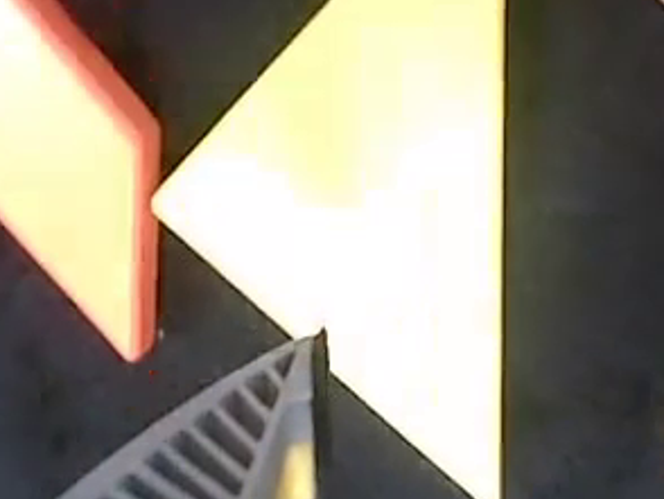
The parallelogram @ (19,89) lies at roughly 147 millimeters from the camera.
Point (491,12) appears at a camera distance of 135 millimeters.
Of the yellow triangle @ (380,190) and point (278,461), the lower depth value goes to point (278,461).
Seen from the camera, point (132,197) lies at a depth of 152 millimeters.
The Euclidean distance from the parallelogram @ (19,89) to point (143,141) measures 19 millimeters.
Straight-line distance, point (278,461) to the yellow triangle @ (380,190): 49 millimeters.
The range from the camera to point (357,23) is 138 millimeters.
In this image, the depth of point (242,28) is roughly 142 millimeters.
